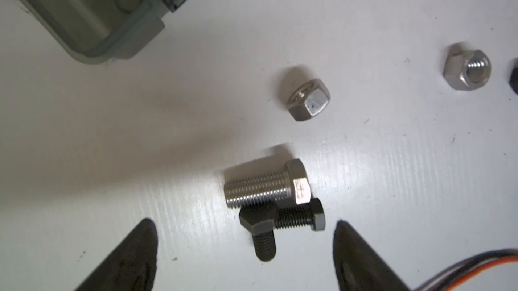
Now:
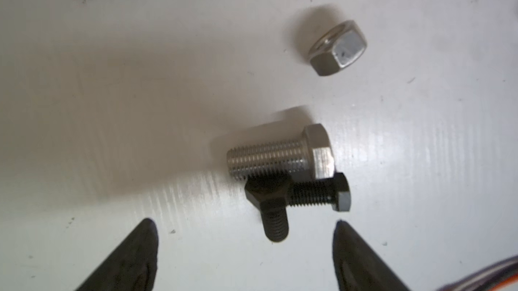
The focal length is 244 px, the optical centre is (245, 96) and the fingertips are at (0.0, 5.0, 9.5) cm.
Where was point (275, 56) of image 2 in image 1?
[261, 104]
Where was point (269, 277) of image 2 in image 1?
out of view
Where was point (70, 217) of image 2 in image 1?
[81, 251]
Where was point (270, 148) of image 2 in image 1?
[260, 180]
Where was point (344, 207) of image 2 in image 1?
[320, 227]
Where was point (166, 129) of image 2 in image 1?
[172, 167]
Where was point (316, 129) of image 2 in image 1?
[295, 163]
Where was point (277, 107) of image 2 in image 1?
[264, 145]
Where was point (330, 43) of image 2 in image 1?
[303, 97]
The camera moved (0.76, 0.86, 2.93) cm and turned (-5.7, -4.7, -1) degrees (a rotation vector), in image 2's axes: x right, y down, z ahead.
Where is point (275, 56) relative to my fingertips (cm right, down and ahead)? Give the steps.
In image 1: (261, 104)
Lens distortion: small, but non-square pixels can throw off triangulation
Depth ≈ 11.9 cm
Right of the camera ≈ 1.4 cm
Down from the camera ≈ -1.8 cm
From the fingertips = (right, down, depth) - fingertips = (1.4, -1.8, 11.9) - (0.0, 5.0, 9.5) = (1.4, -6.8, 2.4) cm
If I closed now, would that point be between the fingertips? no
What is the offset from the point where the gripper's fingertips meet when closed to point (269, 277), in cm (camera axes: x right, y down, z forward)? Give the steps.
In image 1: out of view, so can't triangulate
Depth ≈ 14.1 cm
Right of the camera ≈ 1.4 cm
Down from the camera ≈ 9.8 cm
From the fingertips = (right, down, depth) - fingertips = (1.4, 9.8, 14.1) - (0.0, 5.0, 9.5) = (1.4, 4.8, 4.6) cm
If I closed now, would that point be between the fingertips? no
